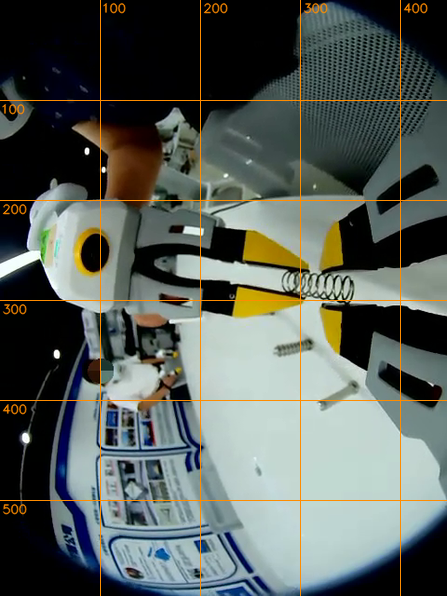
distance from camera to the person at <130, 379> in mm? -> 1260 millimetres.
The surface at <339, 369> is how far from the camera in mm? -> 199 millimetres.
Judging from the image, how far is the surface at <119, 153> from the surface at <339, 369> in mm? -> 442 millimetres.
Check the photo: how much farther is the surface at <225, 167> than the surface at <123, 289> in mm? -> 171 millimetres.
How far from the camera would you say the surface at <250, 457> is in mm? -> 397 millimetres.
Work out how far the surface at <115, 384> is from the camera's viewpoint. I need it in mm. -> 1197 millimetres.
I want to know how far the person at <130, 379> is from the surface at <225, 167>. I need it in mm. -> 1491 millimetres.
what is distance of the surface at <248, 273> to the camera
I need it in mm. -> 427 millimetres.
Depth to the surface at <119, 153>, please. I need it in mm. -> 222 millimetres.
